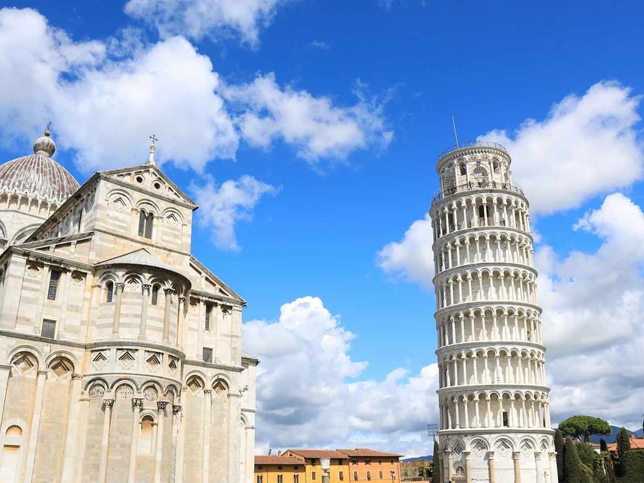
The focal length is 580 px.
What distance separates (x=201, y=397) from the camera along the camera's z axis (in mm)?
32584

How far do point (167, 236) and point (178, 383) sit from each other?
925 cm

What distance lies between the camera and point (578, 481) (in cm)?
6338

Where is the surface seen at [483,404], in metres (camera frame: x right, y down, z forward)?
(15.27, 15.45, 54.39)

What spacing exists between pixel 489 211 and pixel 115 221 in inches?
1631

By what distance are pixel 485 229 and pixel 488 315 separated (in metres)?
8.95

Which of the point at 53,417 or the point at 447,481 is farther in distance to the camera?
the point at 447,481

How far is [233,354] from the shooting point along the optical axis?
114 feet

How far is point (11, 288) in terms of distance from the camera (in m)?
27.2

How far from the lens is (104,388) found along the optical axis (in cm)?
2742

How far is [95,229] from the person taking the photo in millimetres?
31187

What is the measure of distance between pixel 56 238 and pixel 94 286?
9.94 ft

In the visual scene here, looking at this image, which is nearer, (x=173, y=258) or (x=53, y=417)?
(x=53, y=417)

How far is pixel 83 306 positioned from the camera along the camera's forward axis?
29.2 m

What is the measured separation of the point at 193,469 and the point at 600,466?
64.7 m

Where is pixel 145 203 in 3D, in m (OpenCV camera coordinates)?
(-10.38, -2.24, 33.86)

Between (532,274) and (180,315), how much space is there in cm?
4105

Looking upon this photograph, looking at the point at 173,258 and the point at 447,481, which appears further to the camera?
the point at 447,481

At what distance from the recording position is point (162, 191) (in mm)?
35168

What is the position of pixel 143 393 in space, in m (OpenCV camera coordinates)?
(-8.54, 7.28, 27.67)

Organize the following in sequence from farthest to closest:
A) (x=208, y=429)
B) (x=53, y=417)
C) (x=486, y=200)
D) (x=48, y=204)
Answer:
1. (x=486, y=200)
2. (x=48, y=204)
3. (x=208, y=429)
4. (x=53, y=417)

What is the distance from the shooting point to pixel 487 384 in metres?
53.9

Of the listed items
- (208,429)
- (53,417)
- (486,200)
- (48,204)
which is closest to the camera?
(53,417)
